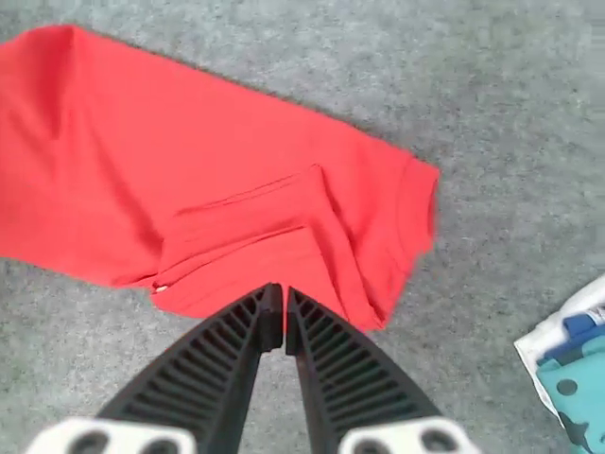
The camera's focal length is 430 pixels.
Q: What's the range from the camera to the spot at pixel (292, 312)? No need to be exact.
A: around 12 centimeters
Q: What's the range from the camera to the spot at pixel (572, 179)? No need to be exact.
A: around 28 centimeters
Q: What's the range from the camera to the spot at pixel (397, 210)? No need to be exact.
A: around 24 centimeters
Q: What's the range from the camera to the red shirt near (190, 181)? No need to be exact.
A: around 27 centimeters
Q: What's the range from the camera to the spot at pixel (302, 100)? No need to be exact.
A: around 27 centimeters
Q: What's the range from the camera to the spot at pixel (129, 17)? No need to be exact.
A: around 27 centimeters
